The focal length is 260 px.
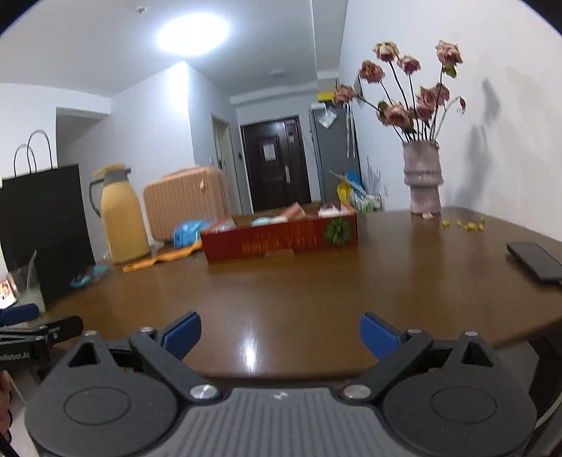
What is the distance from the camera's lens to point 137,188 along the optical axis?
9.883 feet

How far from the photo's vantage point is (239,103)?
4.36m

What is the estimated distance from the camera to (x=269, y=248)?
54.2 cm

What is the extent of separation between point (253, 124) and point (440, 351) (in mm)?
5283

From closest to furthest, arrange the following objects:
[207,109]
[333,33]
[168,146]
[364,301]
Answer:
[364,301] < [333,33] < [168,146] < [207,109]

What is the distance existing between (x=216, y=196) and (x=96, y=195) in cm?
351.1

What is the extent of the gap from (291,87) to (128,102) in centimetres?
284.6

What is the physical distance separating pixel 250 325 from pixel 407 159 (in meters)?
0.72

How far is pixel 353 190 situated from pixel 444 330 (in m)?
2.80

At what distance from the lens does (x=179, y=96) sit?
2.63 meters

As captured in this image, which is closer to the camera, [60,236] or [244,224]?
[60,236]

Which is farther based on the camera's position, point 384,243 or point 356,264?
point 384,243

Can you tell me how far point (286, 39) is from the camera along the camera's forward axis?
239.9 cm

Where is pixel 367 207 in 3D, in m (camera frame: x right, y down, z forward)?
(0.735, -0.396, 2.147)

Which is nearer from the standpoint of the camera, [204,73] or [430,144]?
[430,144]

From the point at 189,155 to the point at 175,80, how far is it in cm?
107.2

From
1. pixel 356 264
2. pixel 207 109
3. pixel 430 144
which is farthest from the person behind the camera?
pixel 207 109

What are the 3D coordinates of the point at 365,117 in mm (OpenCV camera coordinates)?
(824, -1354, 2253)

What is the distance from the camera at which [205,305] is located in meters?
0.35

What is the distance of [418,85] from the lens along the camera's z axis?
91.1cm

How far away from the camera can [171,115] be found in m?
2.71

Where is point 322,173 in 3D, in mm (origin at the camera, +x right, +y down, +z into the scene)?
(505, -1009, 3169)

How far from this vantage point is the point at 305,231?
0.52 m
